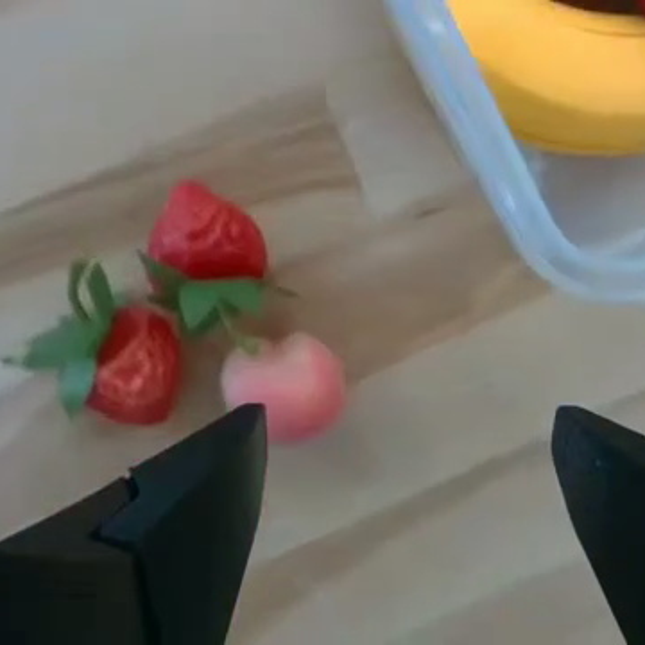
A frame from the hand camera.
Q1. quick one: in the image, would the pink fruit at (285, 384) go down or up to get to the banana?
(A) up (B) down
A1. (A)

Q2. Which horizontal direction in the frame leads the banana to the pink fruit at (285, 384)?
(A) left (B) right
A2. (A)

